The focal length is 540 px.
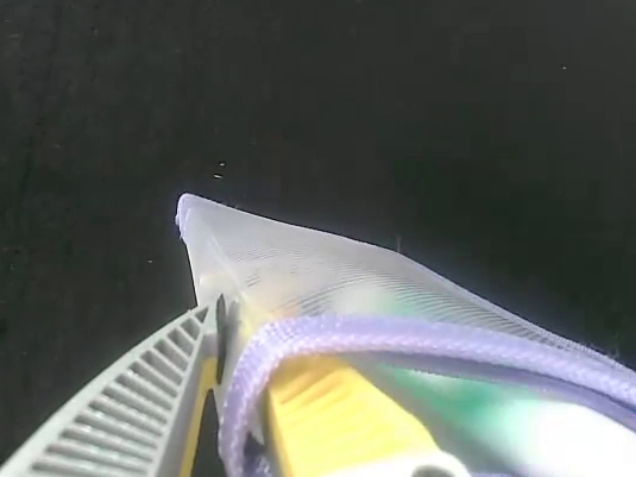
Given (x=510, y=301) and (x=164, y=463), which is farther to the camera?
(x=510, y=301)

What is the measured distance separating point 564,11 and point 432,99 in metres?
0.114

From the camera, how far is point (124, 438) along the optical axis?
3.36 inches

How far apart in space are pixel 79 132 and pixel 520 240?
0.262m

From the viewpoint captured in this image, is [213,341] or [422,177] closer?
[213,341]

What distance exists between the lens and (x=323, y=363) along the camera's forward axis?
107 millimetres

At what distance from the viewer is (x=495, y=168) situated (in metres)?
0.339

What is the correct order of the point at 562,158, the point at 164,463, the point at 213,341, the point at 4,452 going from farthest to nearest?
the point at 562,158 → the point at 4,452 → the point at 213,341 → the point at 164,463

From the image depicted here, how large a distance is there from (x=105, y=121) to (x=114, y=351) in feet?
0.399

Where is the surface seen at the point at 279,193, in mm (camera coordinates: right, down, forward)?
(-22, -26, 304)

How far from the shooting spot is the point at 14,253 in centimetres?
26.6

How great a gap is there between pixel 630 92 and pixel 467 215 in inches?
5.80

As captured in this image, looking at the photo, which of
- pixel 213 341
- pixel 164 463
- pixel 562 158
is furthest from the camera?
pixel 562 158

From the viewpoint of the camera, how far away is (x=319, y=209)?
0.308m

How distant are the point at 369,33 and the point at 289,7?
1.98 inches

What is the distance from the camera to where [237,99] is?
0.996 ft

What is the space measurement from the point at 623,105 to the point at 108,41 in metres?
0.324

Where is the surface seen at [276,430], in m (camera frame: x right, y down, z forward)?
(-0.007, 0.033, 0.094)

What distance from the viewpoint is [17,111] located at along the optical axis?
0.275m

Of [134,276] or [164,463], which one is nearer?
[164,463]

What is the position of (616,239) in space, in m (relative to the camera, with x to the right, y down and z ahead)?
(0.187, 0.001, 0.353)

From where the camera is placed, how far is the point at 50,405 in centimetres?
26.3

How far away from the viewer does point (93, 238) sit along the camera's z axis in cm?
27.6
